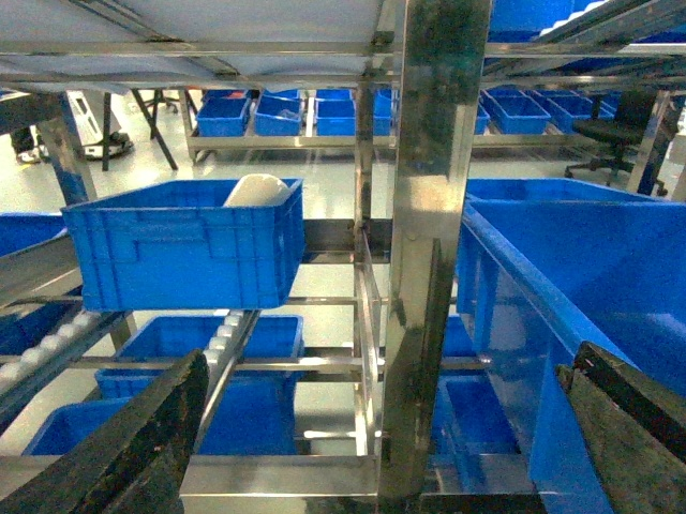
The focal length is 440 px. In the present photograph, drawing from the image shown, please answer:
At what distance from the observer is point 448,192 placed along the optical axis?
0.229 m

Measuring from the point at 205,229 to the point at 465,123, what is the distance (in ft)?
1.595

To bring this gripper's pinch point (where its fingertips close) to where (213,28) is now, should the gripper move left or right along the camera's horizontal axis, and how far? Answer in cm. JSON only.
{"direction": "left", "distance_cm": 13.0}

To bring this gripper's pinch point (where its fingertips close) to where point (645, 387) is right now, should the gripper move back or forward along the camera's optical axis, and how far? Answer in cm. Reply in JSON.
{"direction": "back", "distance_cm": 2.0}

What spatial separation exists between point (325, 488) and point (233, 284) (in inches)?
14.25

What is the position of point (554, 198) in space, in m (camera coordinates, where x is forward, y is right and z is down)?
(1.024, 0.470, -0.162)

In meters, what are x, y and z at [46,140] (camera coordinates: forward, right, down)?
(0.947, -0.681, -0.279)

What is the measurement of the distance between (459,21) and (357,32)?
23.3 cm

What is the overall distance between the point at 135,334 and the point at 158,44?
84.3 cm

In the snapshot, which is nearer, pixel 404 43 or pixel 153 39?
pixel 404 43

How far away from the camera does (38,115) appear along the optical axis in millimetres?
894

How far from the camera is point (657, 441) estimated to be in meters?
0.076

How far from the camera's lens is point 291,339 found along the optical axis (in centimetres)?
117.8

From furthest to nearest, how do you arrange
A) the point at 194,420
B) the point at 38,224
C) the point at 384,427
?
the point at 38,224 → the point at 384,427 → the point at 194,420

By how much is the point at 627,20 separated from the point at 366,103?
58.8cm

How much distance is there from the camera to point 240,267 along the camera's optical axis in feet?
2.106

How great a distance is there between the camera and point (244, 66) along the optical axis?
0.563 meters

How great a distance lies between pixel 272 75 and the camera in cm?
65.3

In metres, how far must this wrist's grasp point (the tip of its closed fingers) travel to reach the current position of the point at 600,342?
0.202

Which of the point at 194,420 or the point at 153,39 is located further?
the point at 153,39

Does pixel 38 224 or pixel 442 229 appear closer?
pixel 442 229

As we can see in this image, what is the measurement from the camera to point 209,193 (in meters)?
0.989

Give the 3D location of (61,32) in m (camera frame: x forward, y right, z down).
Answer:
(0.378, -0.258, -0.206)

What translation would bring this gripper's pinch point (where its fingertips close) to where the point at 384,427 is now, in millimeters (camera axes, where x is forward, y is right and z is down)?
(218, 12, 96)

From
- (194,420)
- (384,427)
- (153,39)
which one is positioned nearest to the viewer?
(194,420)

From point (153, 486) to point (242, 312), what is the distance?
62.3cm

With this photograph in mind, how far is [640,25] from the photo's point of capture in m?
0.366
